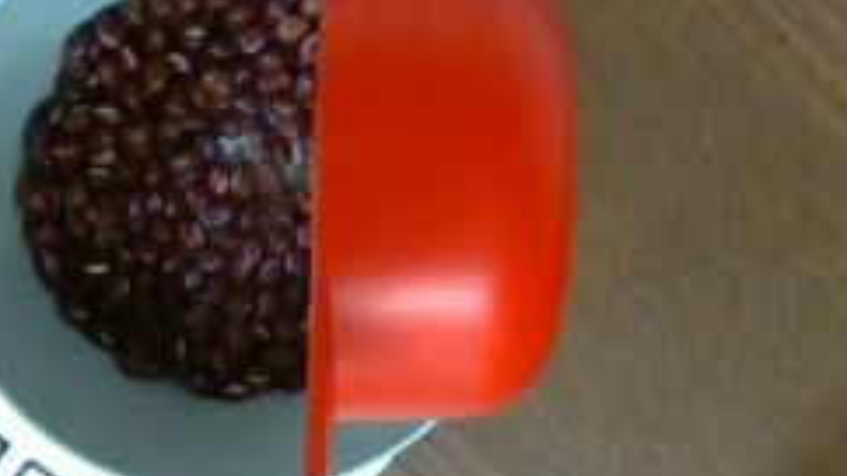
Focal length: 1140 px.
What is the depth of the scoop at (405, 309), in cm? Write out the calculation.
True size ≈ 2.6 cm
Opposite edges: (311, 306), (556, 316)
Size in pixels = √((556 − 311)² + (316 − 306)²) = 245 px
Depth = focal length × true size / size in pixels = 1140 × 2.6 / 245 = 12.1 cm
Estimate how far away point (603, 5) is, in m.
0.306
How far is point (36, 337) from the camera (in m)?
0.245
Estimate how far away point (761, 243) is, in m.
0.320
